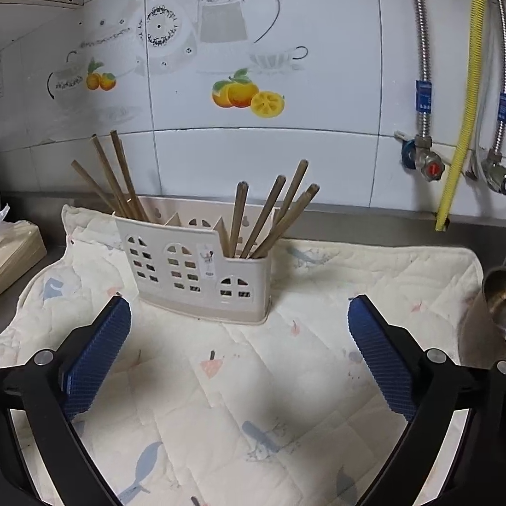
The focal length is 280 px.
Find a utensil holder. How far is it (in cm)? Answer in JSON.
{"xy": [180, 268], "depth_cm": 32.8}
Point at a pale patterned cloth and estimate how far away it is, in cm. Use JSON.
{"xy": [282, 417], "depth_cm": 23.1}
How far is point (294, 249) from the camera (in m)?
0.408
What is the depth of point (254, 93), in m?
0.353
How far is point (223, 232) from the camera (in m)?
0.353
